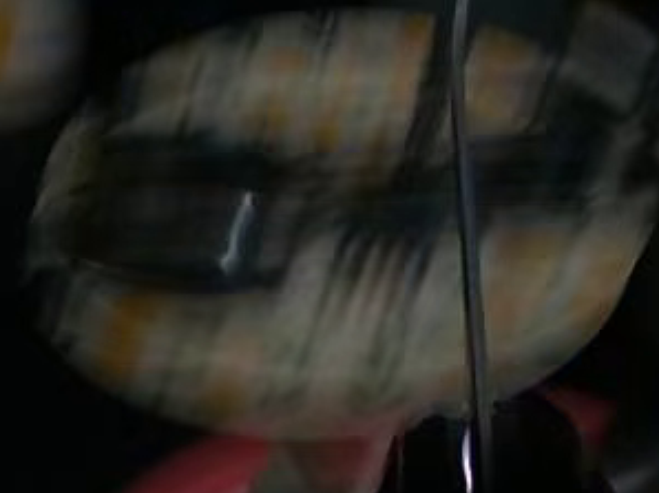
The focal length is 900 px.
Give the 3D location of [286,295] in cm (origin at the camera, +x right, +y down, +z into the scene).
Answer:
(-1.1, 1.4, 25.0)

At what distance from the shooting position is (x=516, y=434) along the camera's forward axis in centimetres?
9.6

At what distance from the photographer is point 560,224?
10.08 inches

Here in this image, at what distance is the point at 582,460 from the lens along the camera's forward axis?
95mm

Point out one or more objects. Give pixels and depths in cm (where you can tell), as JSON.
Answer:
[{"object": "bowl", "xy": [341, 237], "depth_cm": 26.4}, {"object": "thin metal utensil", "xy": [469, 242]}]

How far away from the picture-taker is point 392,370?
0.761 ft

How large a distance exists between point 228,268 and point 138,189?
42mm

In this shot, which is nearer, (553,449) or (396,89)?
(553,449)

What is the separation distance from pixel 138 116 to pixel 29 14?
0.481ft

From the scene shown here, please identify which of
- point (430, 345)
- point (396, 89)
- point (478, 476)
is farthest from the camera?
point (396, 89)

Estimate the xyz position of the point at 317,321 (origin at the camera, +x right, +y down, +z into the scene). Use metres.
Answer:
(-0.003, 0.021, 0.245)

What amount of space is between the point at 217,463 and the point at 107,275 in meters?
0.059

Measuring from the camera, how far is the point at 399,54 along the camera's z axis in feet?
1.112

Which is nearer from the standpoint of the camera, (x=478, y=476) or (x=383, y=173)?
(x=478, y=476)

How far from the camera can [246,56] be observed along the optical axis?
1.123 feet

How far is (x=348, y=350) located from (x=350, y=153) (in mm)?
80

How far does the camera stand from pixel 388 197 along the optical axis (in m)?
0.275

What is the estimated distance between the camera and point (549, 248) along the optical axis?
0.249 m
